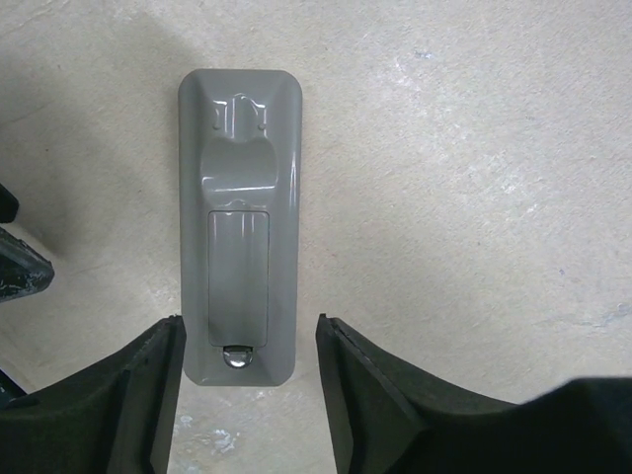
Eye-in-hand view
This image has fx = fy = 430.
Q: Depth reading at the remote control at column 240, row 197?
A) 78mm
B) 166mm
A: B
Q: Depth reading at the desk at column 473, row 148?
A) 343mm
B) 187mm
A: B
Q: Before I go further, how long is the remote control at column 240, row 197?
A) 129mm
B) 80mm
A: A
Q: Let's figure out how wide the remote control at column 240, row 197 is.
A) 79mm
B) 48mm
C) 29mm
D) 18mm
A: B
